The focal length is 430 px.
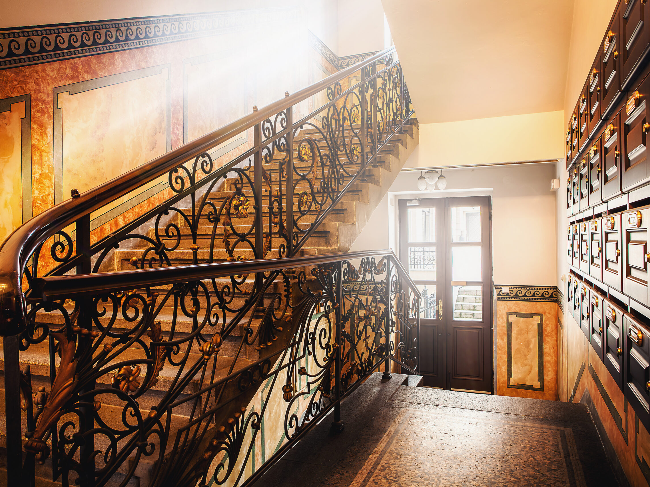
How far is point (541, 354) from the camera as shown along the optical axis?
5.88m

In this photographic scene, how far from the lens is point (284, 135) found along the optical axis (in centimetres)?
238

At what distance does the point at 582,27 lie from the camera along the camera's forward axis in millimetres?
2797

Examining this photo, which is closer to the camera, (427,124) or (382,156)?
(382,156)

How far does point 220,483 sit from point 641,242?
1676mm

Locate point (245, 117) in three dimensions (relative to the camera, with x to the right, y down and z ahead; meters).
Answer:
(-0.37, -0.59, 2.00)

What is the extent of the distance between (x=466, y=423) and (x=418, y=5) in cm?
281

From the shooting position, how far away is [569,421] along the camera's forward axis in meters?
2.37

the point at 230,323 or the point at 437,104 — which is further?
the point at 437,104

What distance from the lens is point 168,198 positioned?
374 centimetres

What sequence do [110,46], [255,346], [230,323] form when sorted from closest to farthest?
[230,323] → [255,346] → [110,46]

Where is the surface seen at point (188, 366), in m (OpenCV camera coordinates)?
(-0.69, 0.62, 2.12)

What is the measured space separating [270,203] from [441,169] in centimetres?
370

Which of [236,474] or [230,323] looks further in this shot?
[236,474]

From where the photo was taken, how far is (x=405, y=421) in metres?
2.35

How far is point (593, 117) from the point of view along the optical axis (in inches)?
92.4

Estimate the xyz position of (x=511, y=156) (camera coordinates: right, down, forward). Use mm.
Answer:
(1893, -890, 4374)

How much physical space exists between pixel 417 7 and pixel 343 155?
123cm

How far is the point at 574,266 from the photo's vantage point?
3306mm

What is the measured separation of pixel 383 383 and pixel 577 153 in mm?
2088

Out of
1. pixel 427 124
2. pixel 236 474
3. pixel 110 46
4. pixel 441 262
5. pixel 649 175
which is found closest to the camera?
pixel 649 175

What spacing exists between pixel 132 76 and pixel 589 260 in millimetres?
3500

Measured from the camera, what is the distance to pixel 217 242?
315cm
